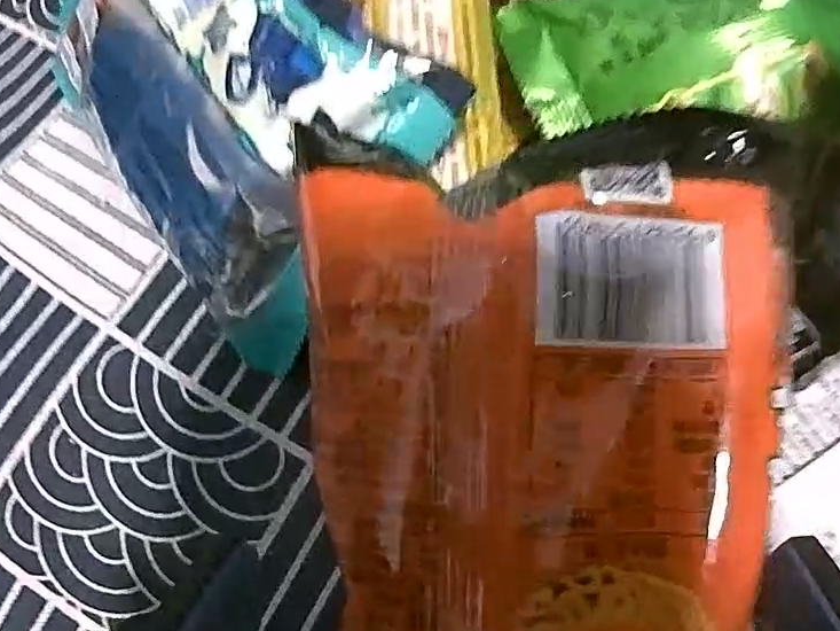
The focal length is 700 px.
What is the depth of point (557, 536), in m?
0.107
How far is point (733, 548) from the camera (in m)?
0.109
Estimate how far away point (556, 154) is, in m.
0.121
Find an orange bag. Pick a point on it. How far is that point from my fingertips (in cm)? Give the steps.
Where the fingertips would meet: at (509, 531), depth ≈ 13.1 cm
Orange bag: at (540, 472), depth ≈ 10.8 cm
Forward = object depth − fingertip depth = 10.8 − 13.1 = -2.3 cm
Right of the fingertips ≈ 0.5 cm
Down from the fingertips ≈ -1.6 cm
Straight-line distance = √(forward² + right² + down²) = √((-2.3)² + 0.5² + (-1.6)²) = 2.8 cm
